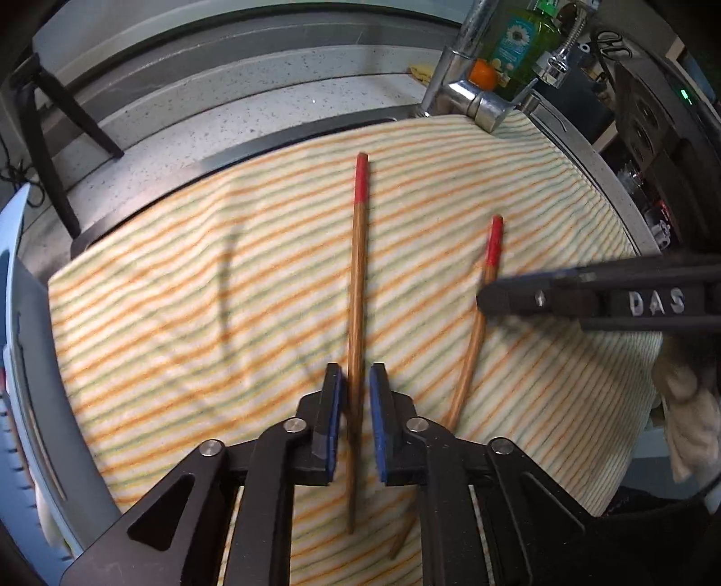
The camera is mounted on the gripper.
how much further back is pixel 325,66 compared to pixel 418,379
Use centimeters. Answer in JSON.
Answer: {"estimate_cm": 12.1}
How far off is the striped cloth at 180,315 from whoever took this picture, in centimeters? Answer in JSON.
Answer: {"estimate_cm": 11.5}
Tell me: pixel 295,378 or pixel 517,359, which is nearer the camera? Answer in JSON.
Answer: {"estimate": "pixel 295,378"}
Please report the distance between the lens and pixel 342,185. Use centimeters. Answer in JSON.
Answer: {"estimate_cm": 15.7}
Which is more close to camera, pixel 314,433 or pixel 504,242? Answer in JSON.
Answer: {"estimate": "pixel 314,433"}
Please estimate how far the striped cloth at 180,315 lies from pixel 517,359. Use centimeters. Answer in JSON.
Answer: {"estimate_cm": 18.2}
